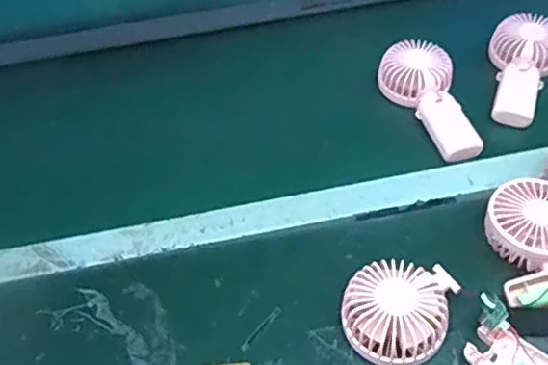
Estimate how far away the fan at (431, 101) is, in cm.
67.2
